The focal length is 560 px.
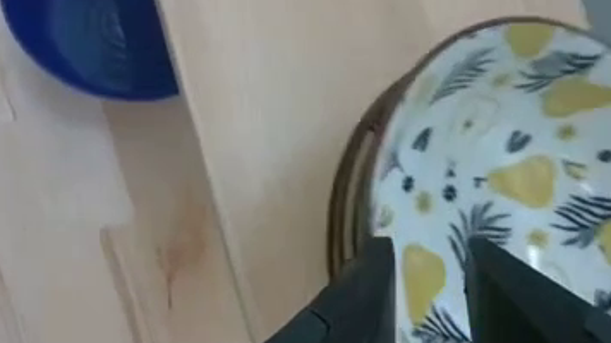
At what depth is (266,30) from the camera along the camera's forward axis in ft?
0.677

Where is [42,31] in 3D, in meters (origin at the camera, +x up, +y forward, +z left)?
(0.075, 0.314, 0.139)

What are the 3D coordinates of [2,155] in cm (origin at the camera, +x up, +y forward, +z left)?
(0.9, 31.6, 15.9)

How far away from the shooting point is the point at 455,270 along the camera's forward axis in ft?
0.534

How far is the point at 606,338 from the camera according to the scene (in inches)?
2.47

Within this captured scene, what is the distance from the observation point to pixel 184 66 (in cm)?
19.9

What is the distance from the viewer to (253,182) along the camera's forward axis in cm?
19.8

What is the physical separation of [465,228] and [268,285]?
2.72 inches

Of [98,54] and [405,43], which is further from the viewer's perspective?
[98,54]

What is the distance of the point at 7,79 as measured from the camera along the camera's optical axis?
0.323m

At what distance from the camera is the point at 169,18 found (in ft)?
0.652

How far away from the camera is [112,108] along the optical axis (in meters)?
0.335

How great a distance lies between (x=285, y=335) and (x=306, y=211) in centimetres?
13.1

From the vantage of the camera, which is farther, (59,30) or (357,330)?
(59,30)

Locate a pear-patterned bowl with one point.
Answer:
(546, 191)

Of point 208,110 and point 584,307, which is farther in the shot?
point 208,110

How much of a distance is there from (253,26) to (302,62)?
22 mm

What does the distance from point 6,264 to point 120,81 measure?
114 mm
